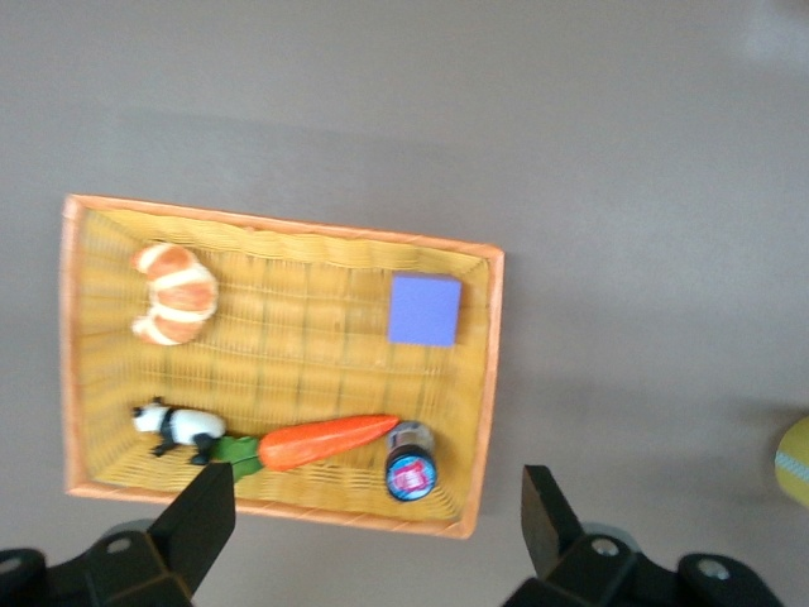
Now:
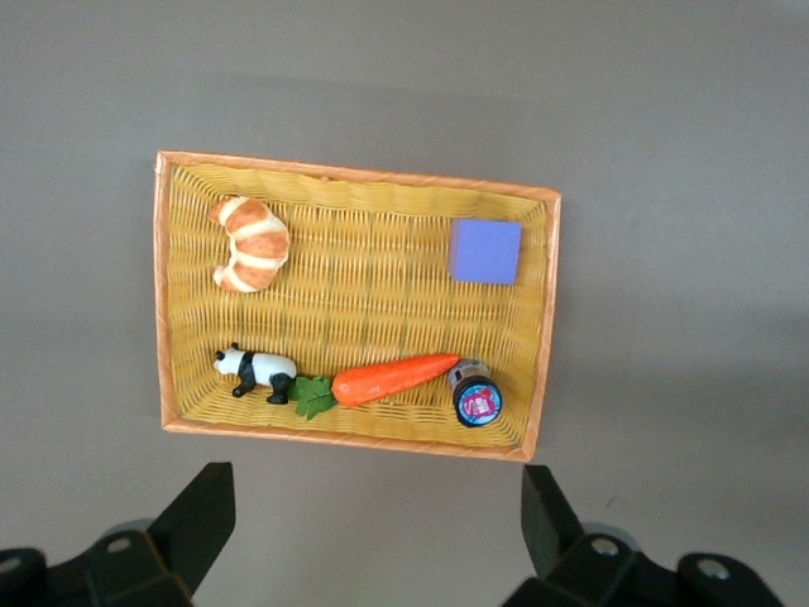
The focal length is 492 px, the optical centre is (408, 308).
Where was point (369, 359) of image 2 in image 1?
[304, 417]
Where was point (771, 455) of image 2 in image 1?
[735, 527]
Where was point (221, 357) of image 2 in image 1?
[140, 414]
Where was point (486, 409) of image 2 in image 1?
[418, 482]
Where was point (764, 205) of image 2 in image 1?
[726, 263]
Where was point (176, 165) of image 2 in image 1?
[91, 209]
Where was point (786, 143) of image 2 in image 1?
[748, 200]
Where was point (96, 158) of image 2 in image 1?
[12, 196]
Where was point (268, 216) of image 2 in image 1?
[192, 266]
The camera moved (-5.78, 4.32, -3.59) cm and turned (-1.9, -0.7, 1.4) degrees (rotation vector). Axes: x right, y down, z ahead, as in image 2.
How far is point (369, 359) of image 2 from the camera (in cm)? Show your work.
Match in image 1: (304, 417)
Lens distortion: small
Corrected for the turn = (304, 417) rotated by (1.9, 0.7, -1.4) degrees = (313, 402)
Parallax in x = 313 - 369 = -56 px
Pixels from centre = 313 - 408 = -95 px
Depth = (focal length * move right - pixels from centre * move ahead) / parallax = (492 * (-5.78) - (-95) * (-3.59)) / (-56) = (-2843.76 - 341.05) / (-56) = -3184.81 / (-56) = 56.9 cm
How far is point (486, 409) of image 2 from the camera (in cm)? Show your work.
Match in image 1: (418, 482)
Lens distortion: small
Corrected for the turn = (418, 482) rotated by (1.9, 0.7, -1.4) degrees = (428, 464)
Parallax in x = 428 - 486 = -58 px
Pixels from centre = 428 - 408 = 20 px
Depth = (focal length * move right - pixels from centre * move ahead) / parallax = (492 * (-5.78) - 20 * (-3.59)) / (-58) = (-2843.76 - (-71.8)) / (-58) = -2771.96 / (-58) = 47.8 cm
